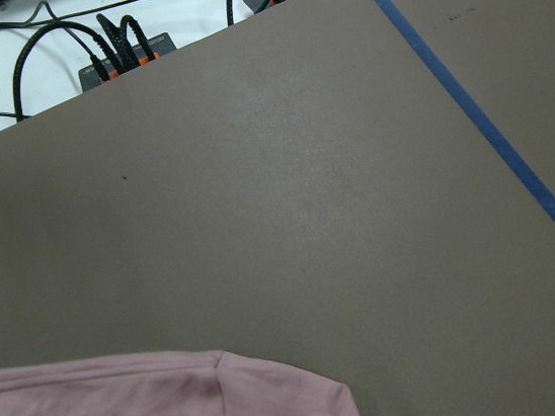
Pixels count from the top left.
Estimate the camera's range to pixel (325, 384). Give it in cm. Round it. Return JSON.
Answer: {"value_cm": 24}
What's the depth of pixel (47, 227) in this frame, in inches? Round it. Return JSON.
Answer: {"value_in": 11}
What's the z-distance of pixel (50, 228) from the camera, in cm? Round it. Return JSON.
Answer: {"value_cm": 29}
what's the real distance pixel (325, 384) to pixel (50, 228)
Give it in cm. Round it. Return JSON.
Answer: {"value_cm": 19}
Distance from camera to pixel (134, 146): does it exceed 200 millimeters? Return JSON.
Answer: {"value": true}
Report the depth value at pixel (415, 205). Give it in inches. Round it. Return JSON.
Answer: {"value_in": 11}
